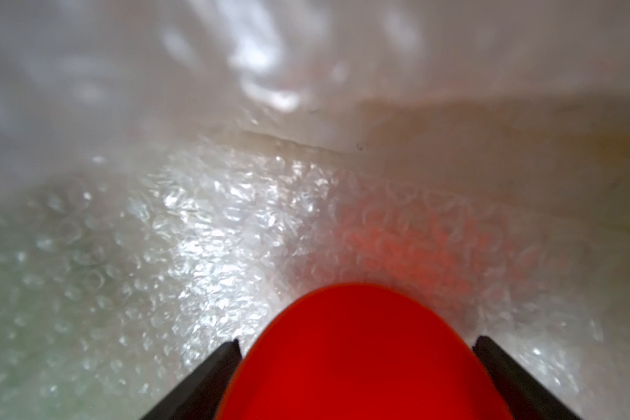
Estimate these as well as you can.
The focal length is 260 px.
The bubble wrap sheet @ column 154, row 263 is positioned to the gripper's left.
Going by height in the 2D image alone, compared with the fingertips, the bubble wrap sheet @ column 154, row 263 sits higher.
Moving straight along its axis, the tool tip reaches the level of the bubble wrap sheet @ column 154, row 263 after 2.9 centimetres.
